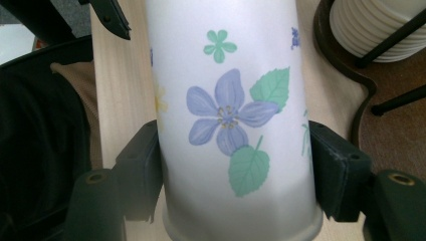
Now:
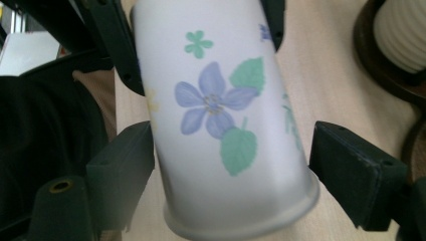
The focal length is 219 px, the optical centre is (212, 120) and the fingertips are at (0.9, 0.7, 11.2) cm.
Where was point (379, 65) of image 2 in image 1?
[334, 51]
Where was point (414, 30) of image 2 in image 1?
[358, 19]
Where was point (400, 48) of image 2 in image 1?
[349, 36]
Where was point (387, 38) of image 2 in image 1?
[339, 27]
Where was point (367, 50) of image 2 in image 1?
[324, 38]
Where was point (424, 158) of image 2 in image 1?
[368, 129]
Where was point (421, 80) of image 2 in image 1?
[367, 63]
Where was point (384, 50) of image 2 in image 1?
[337, 37]
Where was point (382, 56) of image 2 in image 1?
[336, 42]
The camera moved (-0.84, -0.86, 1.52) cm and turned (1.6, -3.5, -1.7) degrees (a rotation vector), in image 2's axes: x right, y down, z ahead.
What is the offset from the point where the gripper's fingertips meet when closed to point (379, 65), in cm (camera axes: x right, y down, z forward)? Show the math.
Same point in image 1: (334, 51)
Lens distortion: small
With the camera's turn undone = (334, 51) rotated by (-1.6, 3.5, 1.7) degrees = (353, 59)
Disparity in x = 353 - 379 = -26 px
Pixels from centre = 353 - 212 = 141 px
Depth = (focal length · move right - pixels from centre · move ahead) / disparity = (219 · (-0.84) - 141 · 1.52) / (-26) = (-183.96 - 214.32) / (-26) = -398.28 / (-26) = 15.3 cm
Right of the camera = (x - centre x) · depth / focal length = (379 - 212) · 15.3 / 219 = 11.7 cm
Down from the camera = (y - centre y) · depth / focal length = (65 - 120) · 15.3 / 219 = -3.8 cm
Offset = (right, down, depth) - fingertips = (11.7, -3.8, 15.3) - (0.9, 0.7, 11.2) = (10.8, -4.5, 4.1) cm
Is that point where the fingertips would close? no
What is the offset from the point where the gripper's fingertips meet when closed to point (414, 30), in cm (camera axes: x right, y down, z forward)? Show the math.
Same point in image 1: (358, 19)
Lens distortion: small
With the camera's turn undone = (358, 19) rotated by (-1.6, 3.5, 1.7) degrees = (379, 27)
Disparity in x = 379 - 414 = -35 px
Pixels from centre = 379 - 212 = 167 px
Depth = (focal length · move right - pixels from centre · move ahead) / disparity = (219 · (-0.84) - 167 · 1.52) / (-35) = (-183.96 - 253.84) / (-35) = -437.8 / (-35) = 12.5 cm
Right of the camera = (x - centre x) · depth / focal length = (414 - 212) · 12.5 / 219 = 11.5 cm
Down from the camera = (y - centre y) · depth / focal length = (30 - 120) · 12.5 / 219 = -5.1 cm
Offset = (right, down, depth) - fingertips = (11.5, -5.1, 12.5) - (0.9, 0.7, 11.2) = (10.6, -5.8, 1.3) cm
Is that point where the fingertips would close? no
